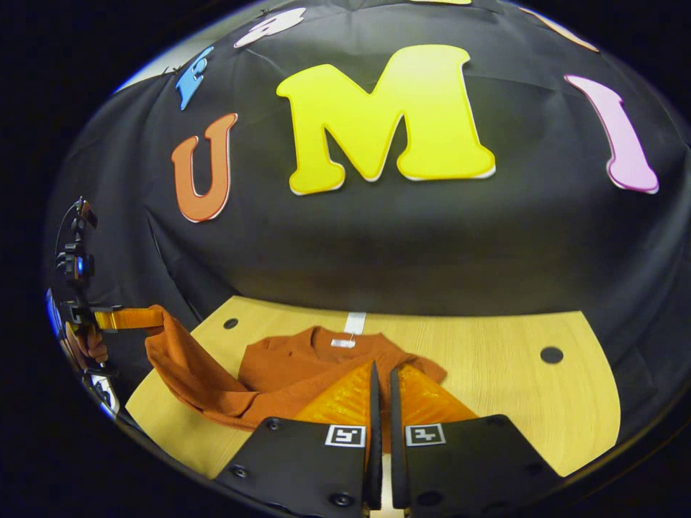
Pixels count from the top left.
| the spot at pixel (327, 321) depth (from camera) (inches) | 23.4 |
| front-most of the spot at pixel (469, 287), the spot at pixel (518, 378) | spot at pixel (518, 378) |
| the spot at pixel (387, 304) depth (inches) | 20.9 |
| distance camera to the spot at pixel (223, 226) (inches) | 21.3 |
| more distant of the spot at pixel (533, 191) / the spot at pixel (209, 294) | spot at pixel (209, 294) |
